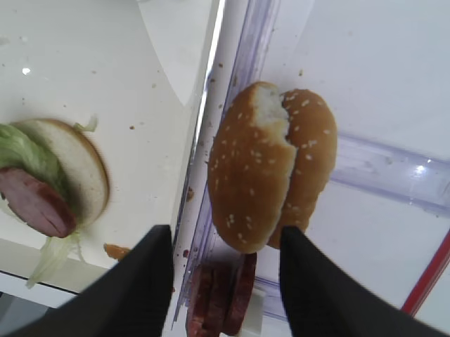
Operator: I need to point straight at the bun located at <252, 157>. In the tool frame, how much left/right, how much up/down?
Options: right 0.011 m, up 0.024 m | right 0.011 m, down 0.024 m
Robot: right 0.011 m, up 0.024 m
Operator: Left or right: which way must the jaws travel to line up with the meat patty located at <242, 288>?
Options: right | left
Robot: right
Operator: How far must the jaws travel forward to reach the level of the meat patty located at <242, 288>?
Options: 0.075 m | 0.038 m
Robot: 0.075 m
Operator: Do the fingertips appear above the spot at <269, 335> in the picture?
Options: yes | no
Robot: yes
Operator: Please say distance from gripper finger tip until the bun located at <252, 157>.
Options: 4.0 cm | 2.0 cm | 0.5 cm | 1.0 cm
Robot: 4.0 cm
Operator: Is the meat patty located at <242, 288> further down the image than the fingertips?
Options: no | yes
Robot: yes
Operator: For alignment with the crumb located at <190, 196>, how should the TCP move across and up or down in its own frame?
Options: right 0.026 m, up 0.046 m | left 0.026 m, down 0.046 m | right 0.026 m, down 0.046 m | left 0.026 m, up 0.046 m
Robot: left 0.026 m, down 0.046 m
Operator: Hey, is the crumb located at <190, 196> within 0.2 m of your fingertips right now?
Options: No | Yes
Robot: Yes
